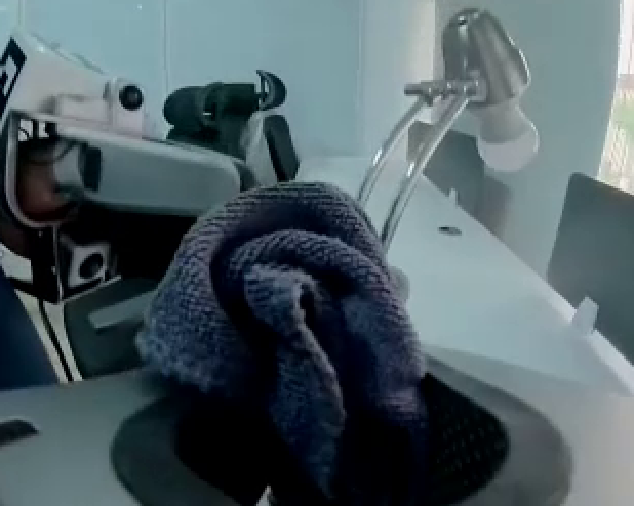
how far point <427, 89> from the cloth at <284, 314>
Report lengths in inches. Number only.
6.5
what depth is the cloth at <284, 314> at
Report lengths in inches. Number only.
3.1
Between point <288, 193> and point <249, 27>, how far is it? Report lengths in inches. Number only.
71.5
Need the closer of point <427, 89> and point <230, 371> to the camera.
point <230, 371>
